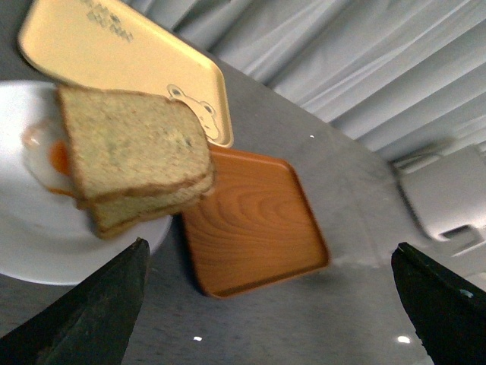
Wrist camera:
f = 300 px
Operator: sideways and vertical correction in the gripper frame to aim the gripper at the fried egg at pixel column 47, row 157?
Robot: left 18 centimeters, then down 4 centimeters
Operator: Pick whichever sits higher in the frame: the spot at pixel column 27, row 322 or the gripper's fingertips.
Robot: the gripper's fingertips
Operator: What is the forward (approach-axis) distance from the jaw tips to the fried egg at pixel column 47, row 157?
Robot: 17 centimeters
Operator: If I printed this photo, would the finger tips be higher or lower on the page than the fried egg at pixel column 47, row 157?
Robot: lower
